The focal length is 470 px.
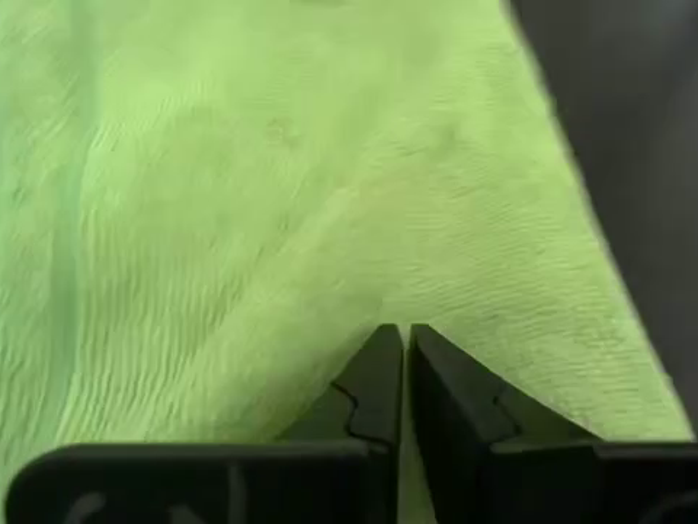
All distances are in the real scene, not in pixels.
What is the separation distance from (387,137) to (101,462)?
136 millimetres

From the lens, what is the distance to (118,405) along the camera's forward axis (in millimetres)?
119

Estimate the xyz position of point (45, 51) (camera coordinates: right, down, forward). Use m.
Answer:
(-0.103, -0.072, 0.163)

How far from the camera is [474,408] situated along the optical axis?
0.217ft

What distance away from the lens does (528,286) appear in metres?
0.143

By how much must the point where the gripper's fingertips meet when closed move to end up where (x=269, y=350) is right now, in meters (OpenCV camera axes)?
(-0.034, 0.003, 0.016)

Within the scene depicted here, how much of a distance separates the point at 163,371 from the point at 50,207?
0.202ft

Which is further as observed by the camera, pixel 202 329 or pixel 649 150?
pixel 649 150

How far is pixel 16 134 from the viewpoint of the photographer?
0.150 meters

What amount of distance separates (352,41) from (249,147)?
2.31 inches

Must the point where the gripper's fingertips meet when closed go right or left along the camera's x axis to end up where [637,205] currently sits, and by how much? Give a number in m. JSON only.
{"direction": "right", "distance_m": 0.089}

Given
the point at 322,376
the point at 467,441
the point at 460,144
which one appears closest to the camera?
the point at 467,441

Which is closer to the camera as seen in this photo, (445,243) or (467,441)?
(467,441)

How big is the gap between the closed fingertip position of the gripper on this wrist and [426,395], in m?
0.021

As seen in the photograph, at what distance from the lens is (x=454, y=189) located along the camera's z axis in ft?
0.494

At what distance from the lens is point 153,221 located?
0.454 feet

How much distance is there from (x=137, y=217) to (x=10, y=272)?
36mm

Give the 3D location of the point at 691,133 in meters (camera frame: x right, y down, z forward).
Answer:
(0.137, -0.051, 0.182)

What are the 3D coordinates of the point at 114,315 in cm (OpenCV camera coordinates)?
(-6.3, 1.4, 12.7)

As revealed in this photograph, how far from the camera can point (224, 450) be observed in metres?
0.036

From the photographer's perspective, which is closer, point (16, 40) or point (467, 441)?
point (467, 441)

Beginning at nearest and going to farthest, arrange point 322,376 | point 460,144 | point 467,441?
point 467,441, point 322,376, point 460,144

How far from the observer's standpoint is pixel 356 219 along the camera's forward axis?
0.465 ft

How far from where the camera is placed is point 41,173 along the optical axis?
0.144 meters

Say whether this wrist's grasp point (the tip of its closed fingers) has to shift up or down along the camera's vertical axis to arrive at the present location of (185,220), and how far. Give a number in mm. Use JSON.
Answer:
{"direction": "up", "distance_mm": 32}

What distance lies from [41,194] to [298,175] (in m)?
0.076

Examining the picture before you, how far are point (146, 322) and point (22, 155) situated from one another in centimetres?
7.0
